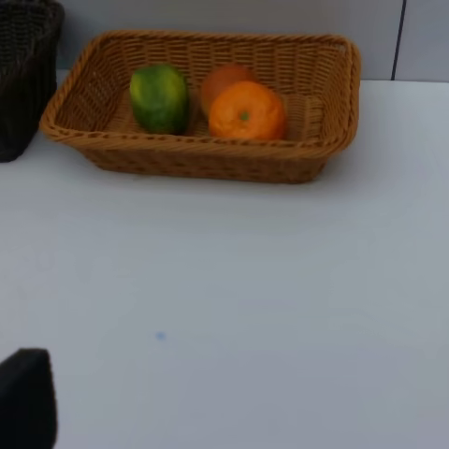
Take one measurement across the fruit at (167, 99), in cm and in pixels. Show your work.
Physical span ≈ 5.7 cm
Opposite edges: (131, 99), (188, 99)
Apparent span = 188 - 131 = 57 px
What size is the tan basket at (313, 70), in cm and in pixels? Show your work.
Physical span ≈ 29.5 cm
Opposite edges: (49, 102), (358, 110)
Apparent span = √((358 - 49)² + (110 - 102)²) = 309 px
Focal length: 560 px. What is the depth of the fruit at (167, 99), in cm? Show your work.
Depth = focal length · physical span / apparent span = 560 · 5.7 / 57 = 56.0 cm
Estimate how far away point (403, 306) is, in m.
0.45
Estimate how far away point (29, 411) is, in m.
0.11
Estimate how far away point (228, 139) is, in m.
0.49
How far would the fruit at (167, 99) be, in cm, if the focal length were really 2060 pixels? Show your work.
Depth = focal length · physical span / apparent span = 2060 · 5.7 / 57 = 206.0 cm
